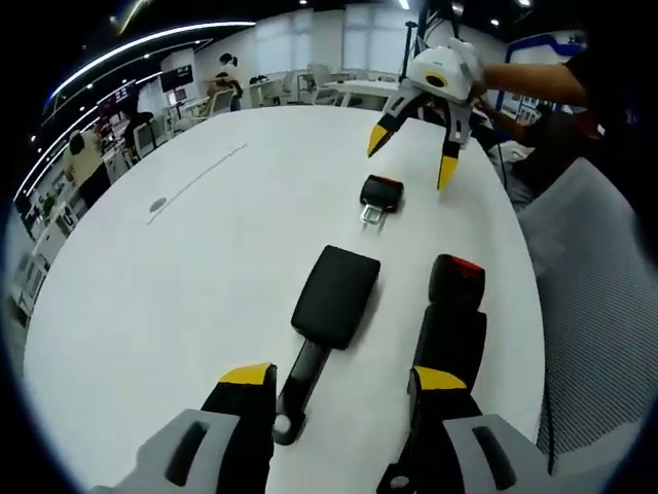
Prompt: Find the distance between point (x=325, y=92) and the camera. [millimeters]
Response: 1714 mm

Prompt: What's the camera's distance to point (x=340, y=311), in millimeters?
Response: 150 mm

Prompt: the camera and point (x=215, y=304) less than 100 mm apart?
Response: no

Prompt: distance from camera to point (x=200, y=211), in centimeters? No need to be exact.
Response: 26 cm

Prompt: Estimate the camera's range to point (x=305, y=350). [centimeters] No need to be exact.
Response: 15 cm

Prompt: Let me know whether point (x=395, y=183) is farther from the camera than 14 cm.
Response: yes

